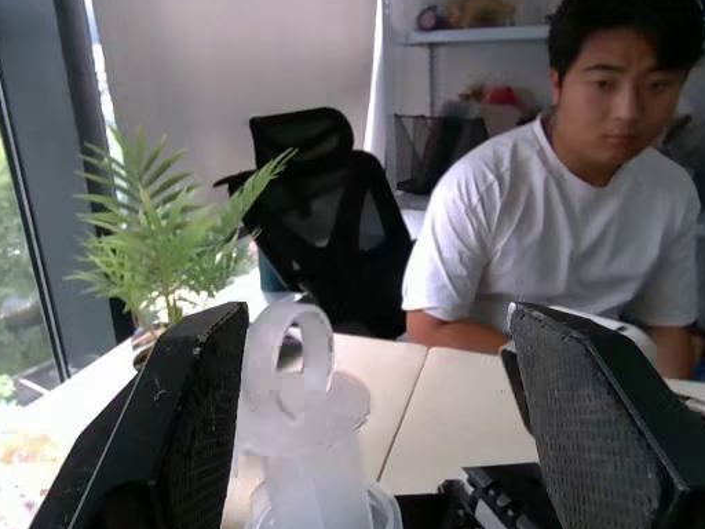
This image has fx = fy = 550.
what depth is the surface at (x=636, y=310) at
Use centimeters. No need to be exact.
About 101 centimeters from the camera.
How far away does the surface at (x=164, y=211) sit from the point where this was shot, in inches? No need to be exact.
The camera is 16 inches from the surface at (x=164, y=211).
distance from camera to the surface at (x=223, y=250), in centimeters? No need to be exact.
It's 45 centimeters away.
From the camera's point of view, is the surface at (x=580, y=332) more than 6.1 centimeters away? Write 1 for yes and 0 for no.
1
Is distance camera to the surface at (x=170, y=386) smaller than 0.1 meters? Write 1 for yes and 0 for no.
1
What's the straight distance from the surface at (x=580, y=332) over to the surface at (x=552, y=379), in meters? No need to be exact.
Looks like 0.01 meters.
